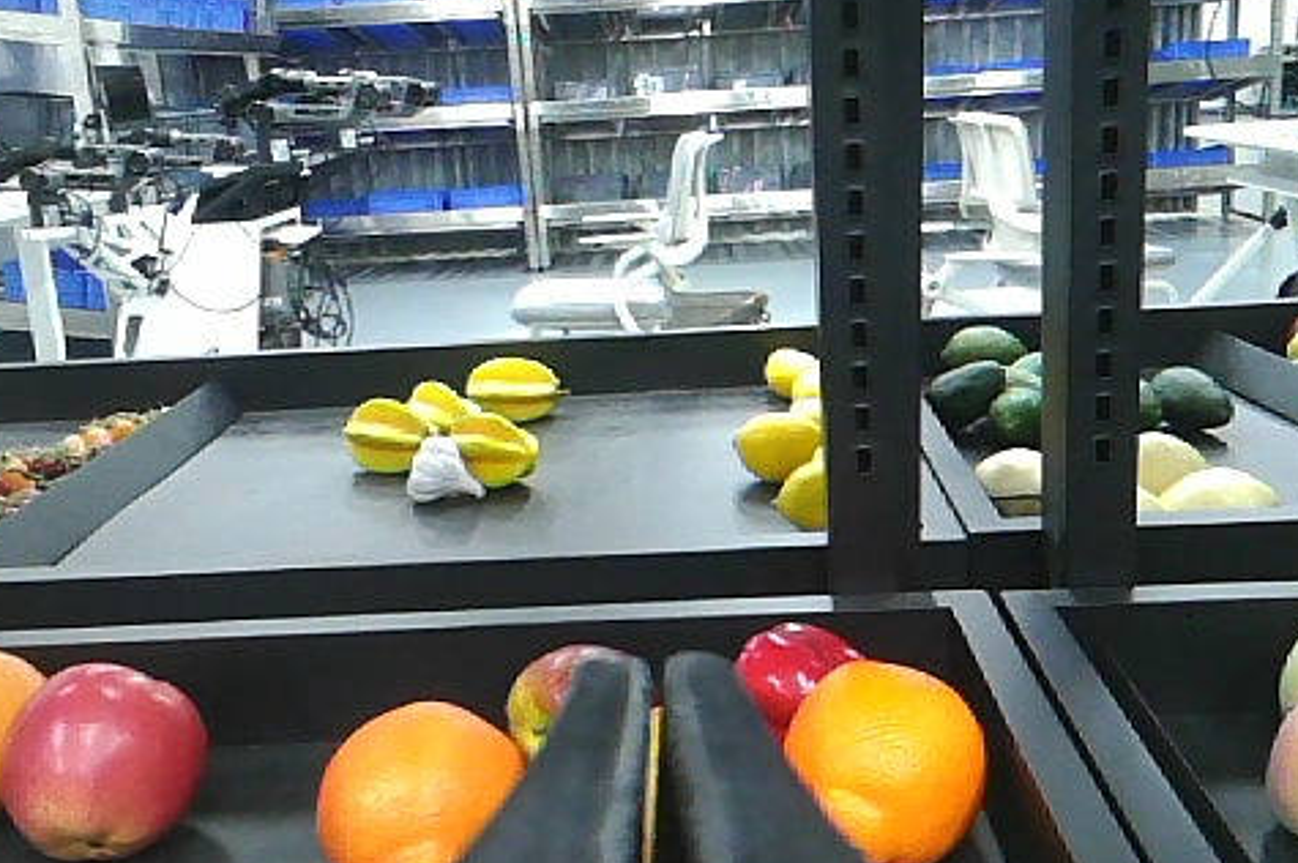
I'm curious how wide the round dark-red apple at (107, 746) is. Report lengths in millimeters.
Just about 92 mm.
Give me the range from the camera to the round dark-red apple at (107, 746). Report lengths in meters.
Its depth is about 0.648 m.
